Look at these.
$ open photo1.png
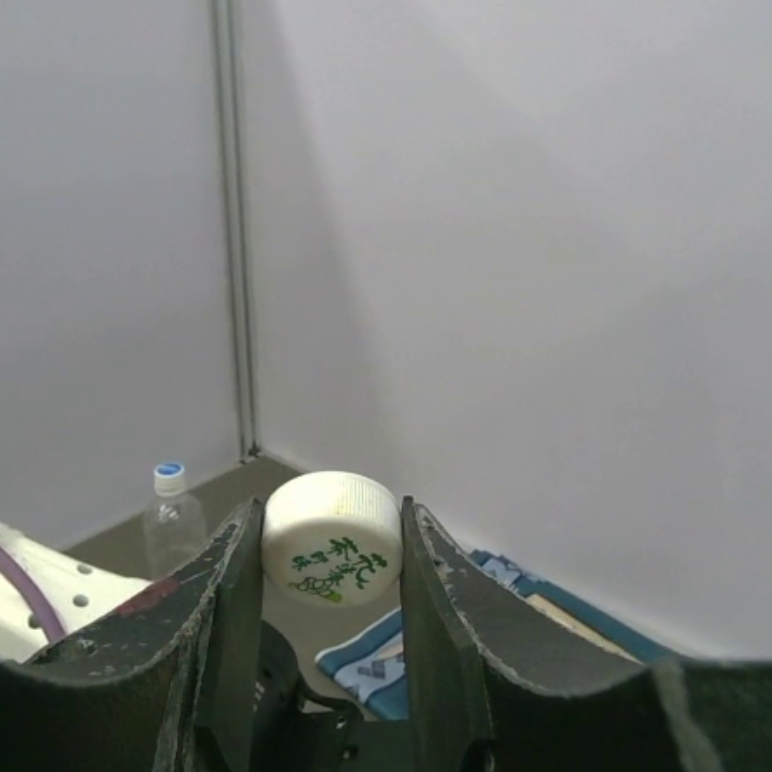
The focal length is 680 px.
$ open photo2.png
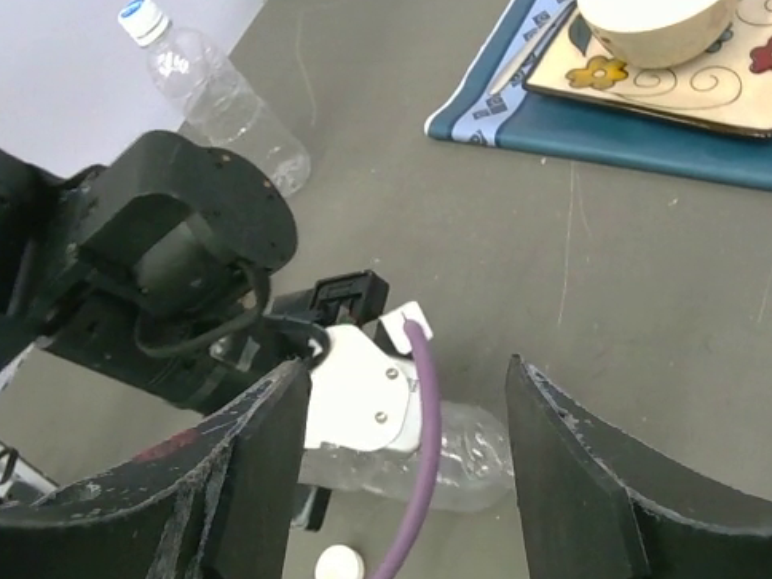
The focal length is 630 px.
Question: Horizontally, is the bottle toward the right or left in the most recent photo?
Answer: Left

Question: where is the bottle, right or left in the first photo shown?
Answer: Left

